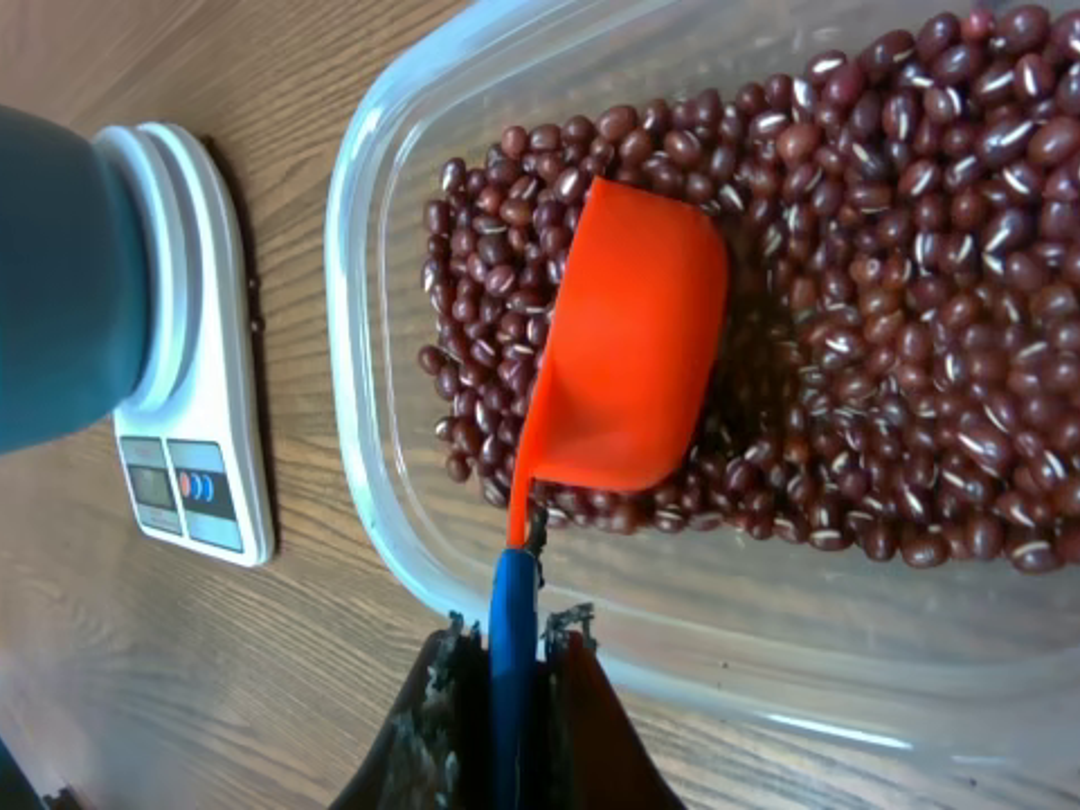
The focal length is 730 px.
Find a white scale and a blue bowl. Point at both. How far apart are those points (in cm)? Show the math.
White scale: pixel (185, 424), depth ~ 36.0 cm
Blue bowl: pixel (30, 237), depth ~ 28.1 cm
Difference in the image plane ~ 7.9 cm
Depth difference = 36.0 - 28.1 = 7.9 cm
Total distance = sqrt(difference in the image plane**2 + depth difference**2) = sqrt(7.9**2 + 7.9**2) = 11.2 cm
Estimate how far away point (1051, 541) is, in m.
0.110
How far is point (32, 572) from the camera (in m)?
0.706
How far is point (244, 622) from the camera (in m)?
0.387
